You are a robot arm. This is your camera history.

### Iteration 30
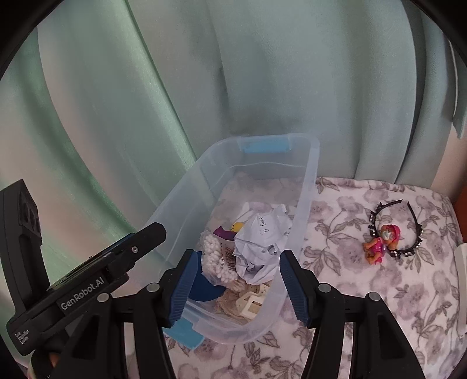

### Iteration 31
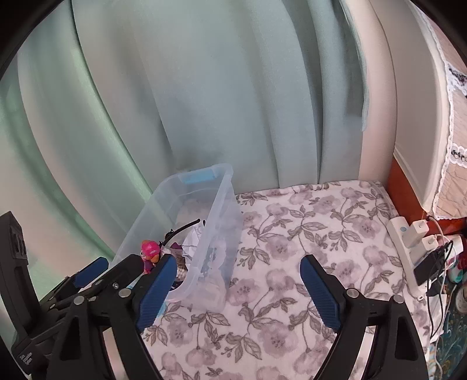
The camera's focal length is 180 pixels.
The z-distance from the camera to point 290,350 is 8.7 in.
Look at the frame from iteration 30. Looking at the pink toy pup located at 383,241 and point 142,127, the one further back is point 142,127.
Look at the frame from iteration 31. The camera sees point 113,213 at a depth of 15.5 in.
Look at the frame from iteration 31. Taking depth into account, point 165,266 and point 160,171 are 17.2 in apart.
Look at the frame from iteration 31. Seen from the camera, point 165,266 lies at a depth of 3.8 in.
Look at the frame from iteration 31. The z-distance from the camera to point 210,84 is 11.8 in.
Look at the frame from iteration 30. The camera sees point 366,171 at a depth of 12.3 in.
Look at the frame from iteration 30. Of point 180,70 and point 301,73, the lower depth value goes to point 301,73.
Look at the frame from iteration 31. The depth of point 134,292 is 2.8 in.
